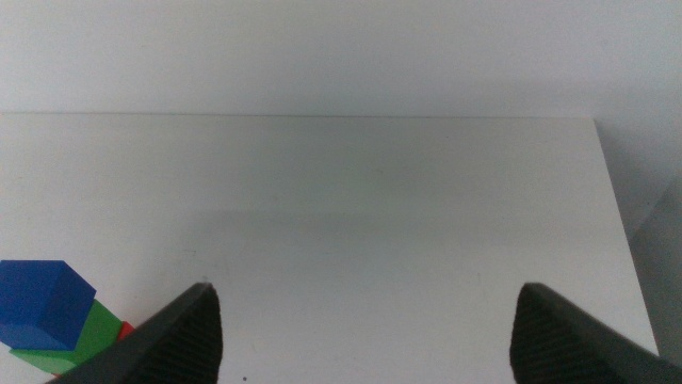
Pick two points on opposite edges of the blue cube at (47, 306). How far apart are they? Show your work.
True size ≈ 6.7 cm
Edge pixels: (47, 260), (47, 349)
Apparent size = 349 − 260 = 89 px
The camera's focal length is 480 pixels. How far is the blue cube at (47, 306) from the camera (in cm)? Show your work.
Distance = focal length × true size / apparent size = 480 × 6.7 / 89 = 36.1 cm
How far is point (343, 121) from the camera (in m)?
0.650
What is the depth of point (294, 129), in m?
0.646
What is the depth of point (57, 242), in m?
0.543
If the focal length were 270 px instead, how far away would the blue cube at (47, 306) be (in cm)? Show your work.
Distance = focal length × true size / apparent size = 270 × 6.7 / 89 = 20.3 cm
